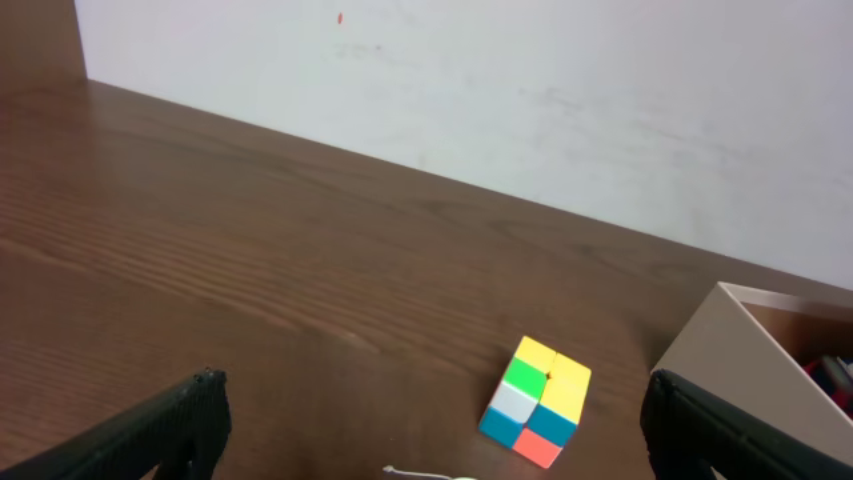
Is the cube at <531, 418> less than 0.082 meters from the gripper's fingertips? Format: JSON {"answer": false}
